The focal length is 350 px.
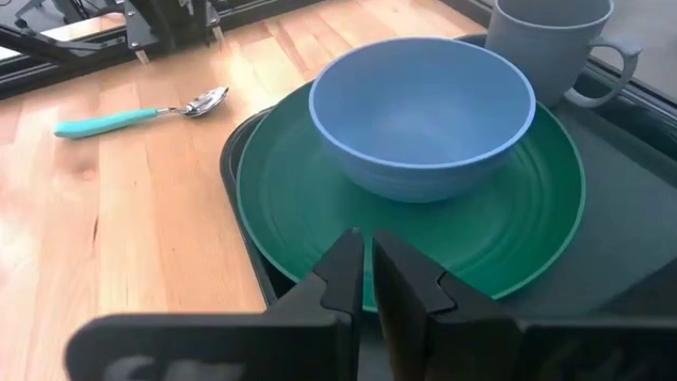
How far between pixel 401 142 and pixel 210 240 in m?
0.176

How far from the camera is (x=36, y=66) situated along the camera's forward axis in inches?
17.87

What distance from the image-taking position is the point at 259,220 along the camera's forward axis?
25.0 centimetres

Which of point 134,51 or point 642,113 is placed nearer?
point 642,113

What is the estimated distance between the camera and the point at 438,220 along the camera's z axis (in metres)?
0.258

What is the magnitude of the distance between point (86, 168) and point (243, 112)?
16.7 cm

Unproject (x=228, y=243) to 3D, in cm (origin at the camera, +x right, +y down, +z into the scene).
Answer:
(-8.7, 4.2, 27.5)

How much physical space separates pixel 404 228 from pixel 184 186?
0.203 meters

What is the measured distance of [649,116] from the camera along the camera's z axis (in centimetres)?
28.9

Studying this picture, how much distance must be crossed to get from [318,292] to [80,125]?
429 mm

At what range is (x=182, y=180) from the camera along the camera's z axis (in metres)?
0.324

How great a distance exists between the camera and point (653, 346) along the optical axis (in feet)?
0.114

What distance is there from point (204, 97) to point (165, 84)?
86 mm

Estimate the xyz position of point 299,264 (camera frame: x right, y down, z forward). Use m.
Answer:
(-0.026, 0.049, 0.232)

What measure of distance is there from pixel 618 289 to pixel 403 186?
15.2 cm

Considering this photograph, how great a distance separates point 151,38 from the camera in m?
0.461

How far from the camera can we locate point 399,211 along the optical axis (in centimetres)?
26.7

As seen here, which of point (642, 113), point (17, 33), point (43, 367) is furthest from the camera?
point (17, 33)

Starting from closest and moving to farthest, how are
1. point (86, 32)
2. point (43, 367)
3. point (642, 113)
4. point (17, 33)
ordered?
point (43, 367) → point (642, 113) → point (17, 33) → point (86, 32)

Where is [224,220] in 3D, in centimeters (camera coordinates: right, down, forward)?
(-9.5, 2.5, 29.0)

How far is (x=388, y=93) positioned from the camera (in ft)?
0.975

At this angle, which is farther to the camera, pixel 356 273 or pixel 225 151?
pixel 225 151

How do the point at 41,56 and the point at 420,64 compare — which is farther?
the point at 41,56
